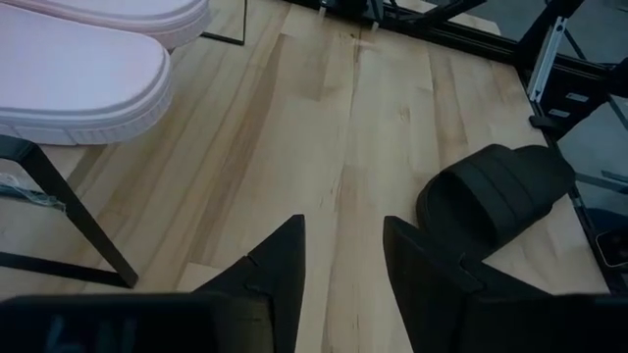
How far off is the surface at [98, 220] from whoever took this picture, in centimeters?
The depth is 30.3 centimeters.
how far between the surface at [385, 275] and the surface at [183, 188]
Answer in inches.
They're about 9.2 inches apart.
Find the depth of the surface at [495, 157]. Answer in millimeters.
It's about 384 millimeters away.
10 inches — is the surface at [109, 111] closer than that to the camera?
Yep.
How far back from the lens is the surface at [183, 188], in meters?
Roughly 0.341 meters from the viewpoint.
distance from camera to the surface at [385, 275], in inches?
The depth is 13.1 inches.
